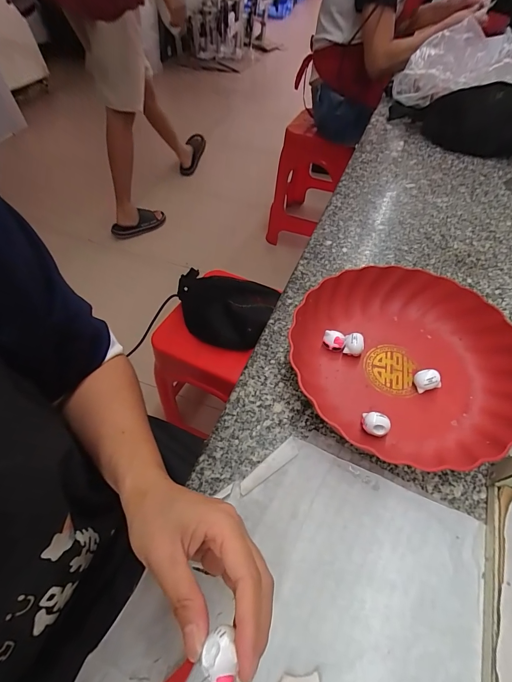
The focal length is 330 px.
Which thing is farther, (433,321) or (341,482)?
(433,321)

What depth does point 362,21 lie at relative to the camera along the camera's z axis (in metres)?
1.034

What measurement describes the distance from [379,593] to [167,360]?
0.584 m

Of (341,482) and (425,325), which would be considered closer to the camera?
(341,482)

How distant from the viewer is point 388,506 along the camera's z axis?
0.279m

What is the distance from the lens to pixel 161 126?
7.393ft

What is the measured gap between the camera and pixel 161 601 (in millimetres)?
248

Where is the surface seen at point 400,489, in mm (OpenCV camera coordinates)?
(132, 136, 284)

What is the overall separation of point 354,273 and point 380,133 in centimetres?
57.2

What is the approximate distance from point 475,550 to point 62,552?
320 millimetres

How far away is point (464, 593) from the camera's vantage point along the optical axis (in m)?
0.238

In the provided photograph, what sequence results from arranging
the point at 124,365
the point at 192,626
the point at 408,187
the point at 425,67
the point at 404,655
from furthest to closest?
the point at 425,67, the point at 408,187, the point at 124,365, the point at 404,655, the point at 192,626

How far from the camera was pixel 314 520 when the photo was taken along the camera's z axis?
276 millimetres

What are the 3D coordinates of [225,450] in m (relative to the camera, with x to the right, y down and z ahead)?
(-0.028, 0.108, 0.318)

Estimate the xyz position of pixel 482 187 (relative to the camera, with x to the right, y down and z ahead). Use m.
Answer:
(0.435, -0.291, 0.623)

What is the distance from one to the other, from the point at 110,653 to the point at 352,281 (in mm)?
410

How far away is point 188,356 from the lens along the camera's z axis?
0.711 metres

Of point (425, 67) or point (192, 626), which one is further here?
point (425, 67)

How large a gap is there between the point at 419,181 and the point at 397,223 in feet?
0.536

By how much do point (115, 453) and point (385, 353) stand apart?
0.298 metres

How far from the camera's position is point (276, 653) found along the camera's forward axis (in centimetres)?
22.3

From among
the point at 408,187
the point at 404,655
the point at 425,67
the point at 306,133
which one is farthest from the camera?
the point at 306,133

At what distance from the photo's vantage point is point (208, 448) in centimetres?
32.1
